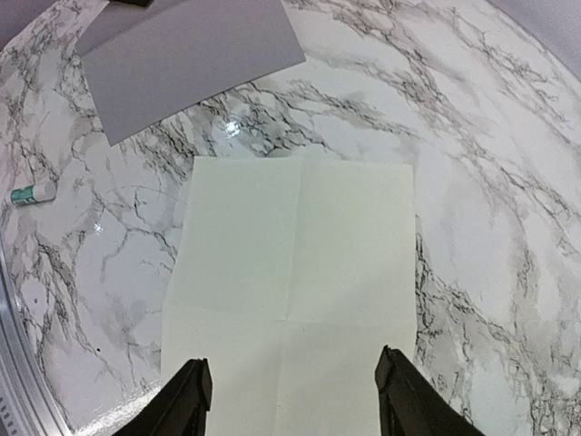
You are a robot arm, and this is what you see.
The alignment correction needed for the grey envelope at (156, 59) in the gripper frame is 5.1 inches to the left and 4.4 inches up.
The distance from the camera to the grey envelope comes out to 10.8 inches.
